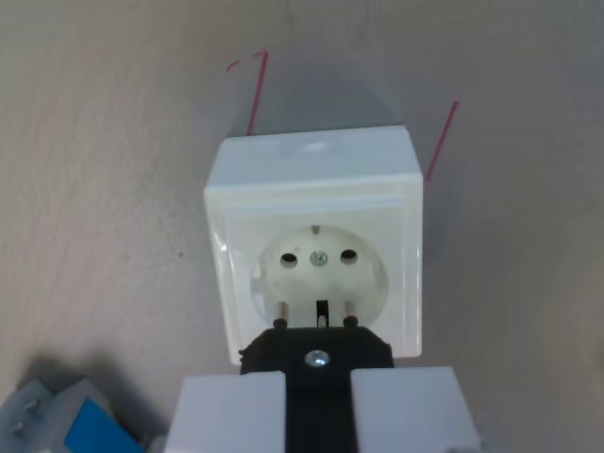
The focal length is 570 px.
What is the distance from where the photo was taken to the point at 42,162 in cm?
20.3

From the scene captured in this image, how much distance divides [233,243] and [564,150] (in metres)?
0.12

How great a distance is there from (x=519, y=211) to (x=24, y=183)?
0.582 ft

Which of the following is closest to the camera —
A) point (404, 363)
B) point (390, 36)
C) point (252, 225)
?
point (252, 225)

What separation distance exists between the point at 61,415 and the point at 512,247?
0.18 meters

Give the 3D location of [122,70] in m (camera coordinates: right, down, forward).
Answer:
(-0.060, -0.053, 0.188)

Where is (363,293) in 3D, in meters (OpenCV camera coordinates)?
(0.018, 0.019, 0.174)

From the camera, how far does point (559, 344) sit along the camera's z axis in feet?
0.76

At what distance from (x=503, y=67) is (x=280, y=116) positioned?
74 mm

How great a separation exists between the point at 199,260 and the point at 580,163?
0.461 ft

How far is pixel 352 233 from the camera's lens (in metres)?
0.16

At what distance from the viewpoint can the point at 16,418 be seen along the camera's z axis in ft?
0.73

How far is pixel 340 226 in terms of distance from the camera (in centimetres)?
15.3

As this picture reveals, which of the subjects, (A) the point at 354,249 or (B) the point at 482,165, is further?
(B) the point at 482,165

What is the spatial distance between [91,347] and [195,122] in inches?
4.23

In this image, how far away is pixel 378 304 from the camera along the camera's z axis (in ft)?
0.55

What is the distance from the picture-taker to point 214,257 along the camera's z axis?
0.16m

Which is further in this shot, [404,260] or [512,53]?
[512,53]

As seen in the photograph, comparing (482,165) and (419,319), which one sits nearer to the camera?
(419,319)

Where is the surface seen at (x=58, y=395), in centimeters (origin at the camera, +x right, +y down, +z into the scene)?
(-10.4, 6.9, 24.3)

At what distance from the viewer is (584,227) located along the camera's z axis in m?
0.21

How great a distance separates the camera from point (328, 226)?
0.15 m

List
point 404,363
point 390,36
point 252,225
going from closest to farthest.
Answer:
point 252,225
point 390,36
point 404,363
